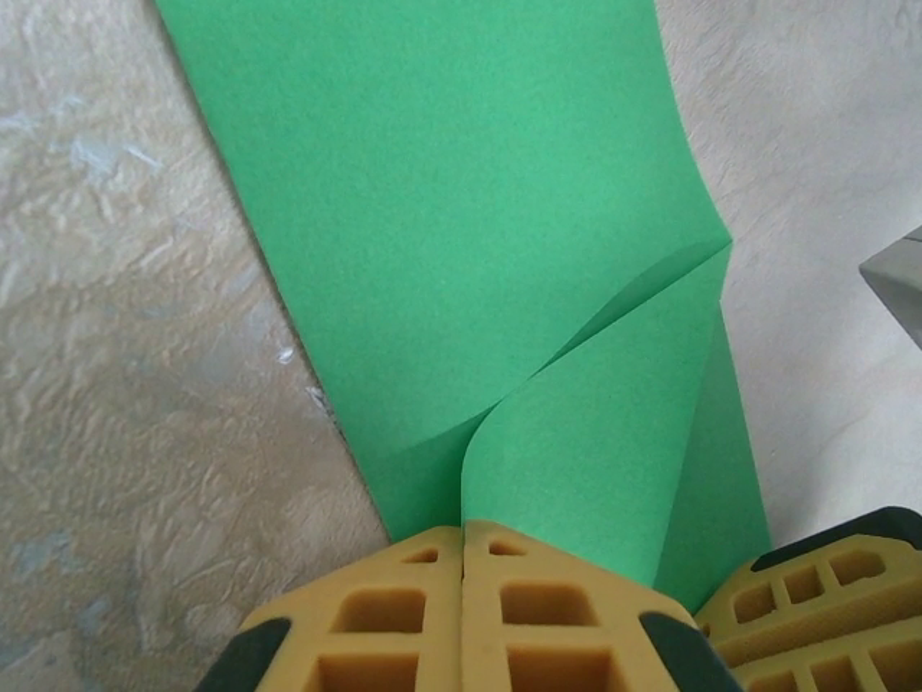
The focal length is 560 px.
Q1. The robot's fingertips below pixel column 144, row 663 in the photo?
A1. no

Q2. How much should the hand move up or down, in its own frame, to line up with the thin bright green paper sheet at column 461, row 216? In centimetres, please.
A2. 4.9 centimetres up

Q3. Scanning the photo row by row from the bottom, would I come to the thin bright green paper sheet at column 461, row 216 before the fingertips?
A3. no

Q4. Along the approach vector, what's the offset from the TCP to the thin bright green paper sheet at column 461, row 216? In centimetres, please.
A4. 2.6 centimetres

